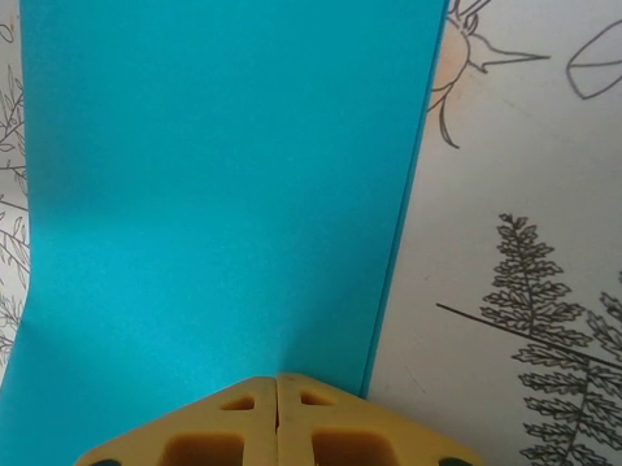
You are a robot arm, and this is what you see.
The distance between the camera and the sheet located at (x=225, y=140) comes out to 0.090 m.
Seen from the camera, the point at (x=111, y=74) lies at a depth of 0.102 m.
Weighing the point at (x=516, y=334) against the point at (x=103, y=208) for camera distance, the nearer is the point at (x=516, y=334).
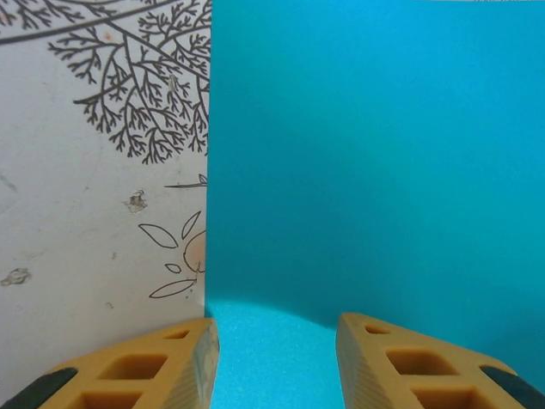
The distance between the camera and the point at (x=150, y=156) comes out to 0.072 m.
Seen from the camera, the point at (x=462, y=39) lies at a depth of 0.088 m.
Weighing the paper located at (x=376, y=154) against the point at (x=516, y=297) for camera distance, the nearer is the paper located at (x=376, y=154).
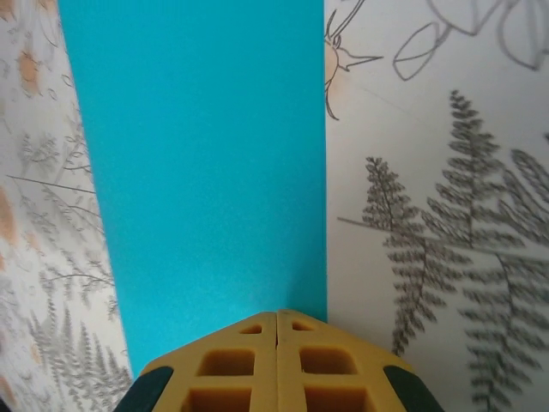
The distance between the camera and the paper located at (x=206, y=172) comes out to 0.100 m.
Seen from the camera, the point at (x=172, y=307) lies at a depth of 0.128 m.
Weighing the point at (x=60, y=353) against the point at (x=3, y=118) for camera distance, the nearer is the point at (x=3, y=118).
